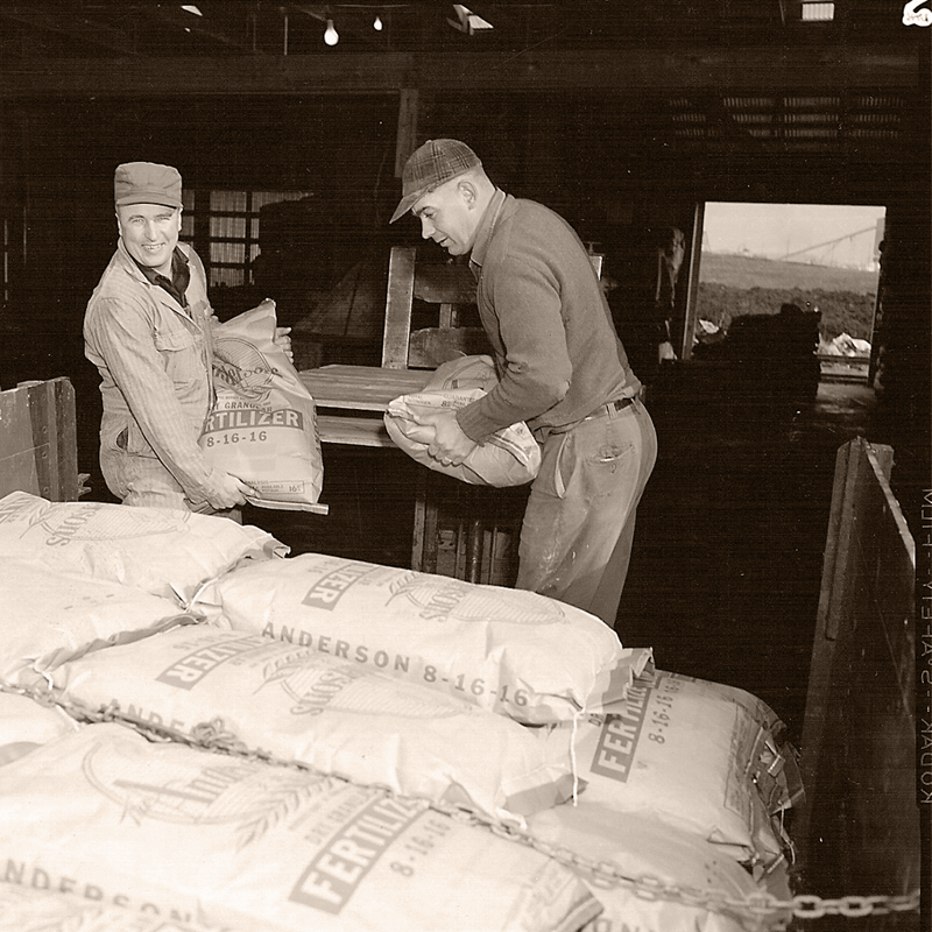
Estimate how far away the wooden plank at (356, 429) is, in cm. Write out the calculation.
Edge pixels: (318, 429), (387, 433)
Physical size ≈ 28.9 cm
Apparent size = √((387 − 318)² + (433 − 429)²) = 69 px
Focal length ≈ 1050 px
Depth = focal length × physical size ÷ apparent size = 1050 × 28.9 ÷ 69 = 439.8 cm
